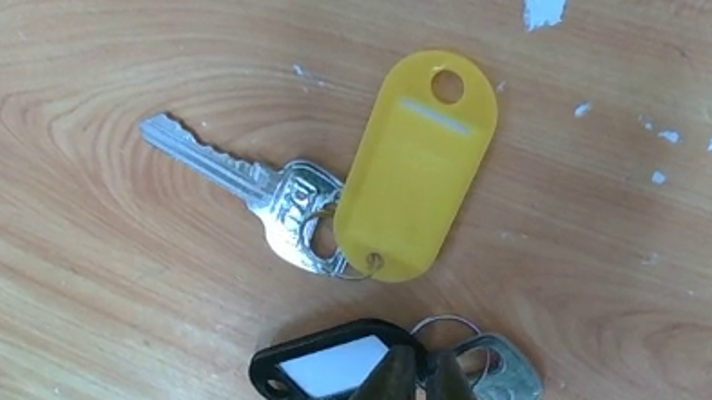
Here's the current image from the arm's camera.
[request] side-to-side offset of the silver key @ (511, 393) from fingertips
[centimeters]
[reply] About 2.0 cm right, I think.
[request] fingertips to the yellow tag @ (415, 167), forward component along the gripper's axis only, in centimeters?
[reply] 2.0 cm or so.
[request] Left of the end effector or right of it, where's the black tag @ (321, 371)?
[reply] Going by the photo, left.
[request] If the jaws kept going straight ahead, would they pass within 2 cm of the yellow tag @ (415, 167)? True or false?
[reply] false
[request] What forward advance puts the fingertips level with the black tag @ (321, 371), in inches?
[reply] 0.3 in forward.
